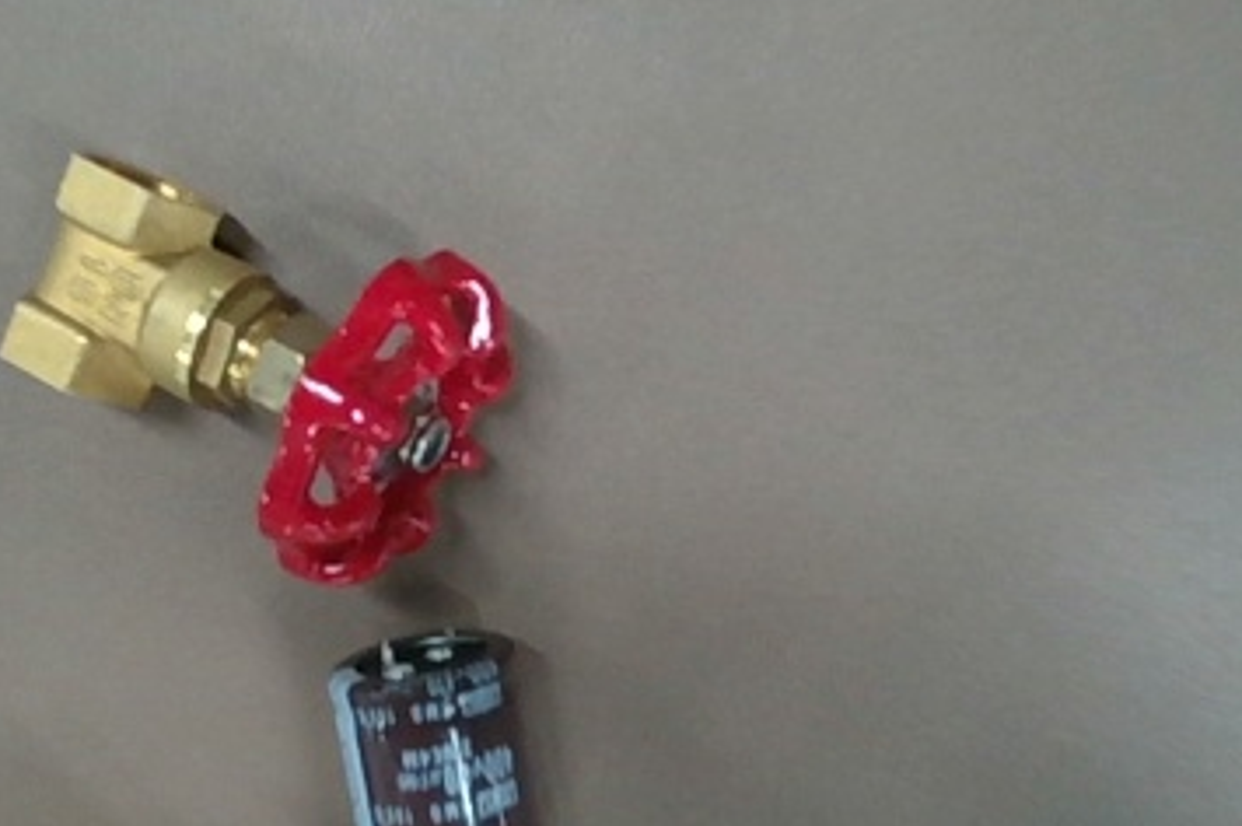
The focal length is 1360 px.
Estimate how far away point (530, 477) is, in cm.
22.8
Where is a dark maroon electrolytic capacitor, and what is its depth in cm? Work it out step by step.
Location: (439, 799)
Edges: (355, 812), (531, 785)
Span in pixels = sqrt((531 - 355)^2 + (812 - 785)^2) = 178 px
True span: about 2.8 cm
Distance = focal length * true span / span in pixels = 1360 * 2.8 / 178 = 21.4 cm
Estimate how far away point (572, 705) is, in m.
0.23
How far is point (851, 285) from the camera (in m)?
0.22
